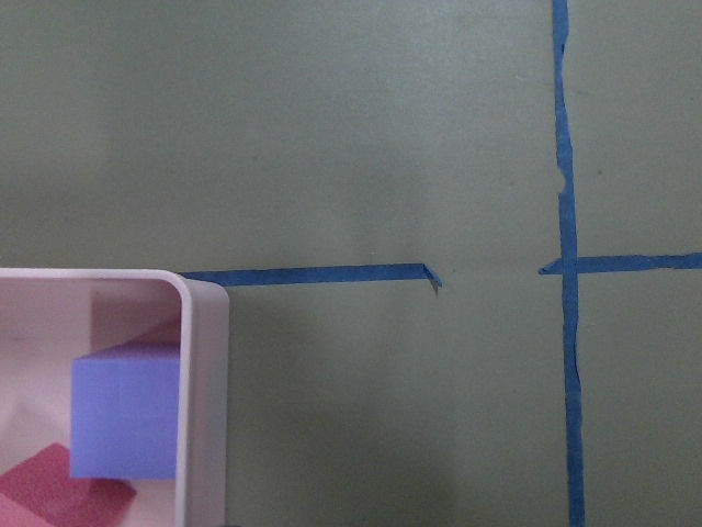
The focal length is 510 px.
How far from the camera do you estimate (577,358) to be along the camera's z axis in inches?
12.41

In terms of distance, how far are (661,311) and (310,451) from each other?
235mm

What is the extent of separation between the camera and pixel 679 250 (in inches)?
12.39

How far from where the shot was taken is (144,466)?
0.25m

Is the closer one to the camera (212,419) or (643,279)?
(212,419)

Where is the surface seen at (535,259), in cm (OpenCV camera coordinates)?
(11.4, -0.1, 31.6)

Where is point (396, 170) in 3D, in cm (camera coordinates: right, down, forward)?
(2.8, -5.7, 31.7)

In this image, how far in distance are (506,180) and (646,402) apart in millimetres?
163

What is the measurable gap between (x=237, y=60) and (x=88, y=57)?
0.10 meters

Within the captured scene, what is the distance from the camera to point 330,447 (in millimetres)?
317

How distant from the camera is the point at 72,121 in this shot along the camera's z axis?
1.048ft

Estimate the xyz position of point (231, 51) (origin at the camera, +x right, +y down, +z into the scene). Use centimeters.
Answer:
(-7.6, -13.2, 31.8)

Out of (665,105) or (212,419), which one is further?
(665,105)

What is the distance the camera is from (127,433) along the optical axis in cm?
25.4

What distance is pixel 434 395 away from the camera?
316mm

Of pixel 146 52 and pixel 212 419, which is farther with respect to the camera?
pixel 146 52

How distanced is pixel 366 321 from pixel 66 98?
236 millimetres

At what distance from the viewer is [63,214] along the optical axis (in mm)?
319

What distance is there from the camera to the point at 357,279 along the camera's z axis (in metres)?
0.32

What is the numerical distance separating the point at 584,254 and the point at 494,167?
78 millimetres

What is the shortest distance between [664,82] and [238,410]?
1.100 feet
